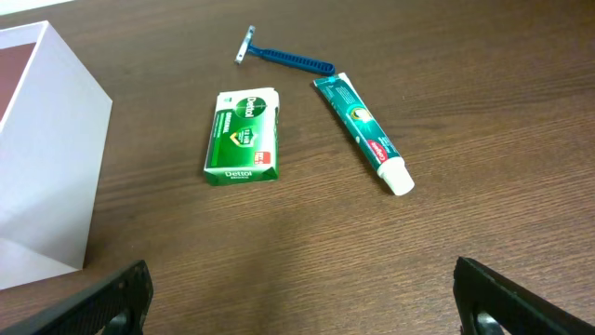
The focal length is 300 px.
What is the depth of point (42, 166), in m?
0.207
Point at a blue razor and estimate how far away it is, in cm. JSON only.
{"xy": [294, 60], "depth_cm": 32.8}
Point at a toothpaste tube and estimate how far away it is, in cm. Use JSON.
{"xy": [336, 87], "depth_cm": 29.3}
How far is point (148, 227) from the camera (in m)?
0.241
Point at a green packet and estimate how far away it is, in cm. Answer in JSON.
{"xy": [240, 162], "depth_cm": 23.7}
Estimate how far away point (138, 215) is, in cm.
24.8
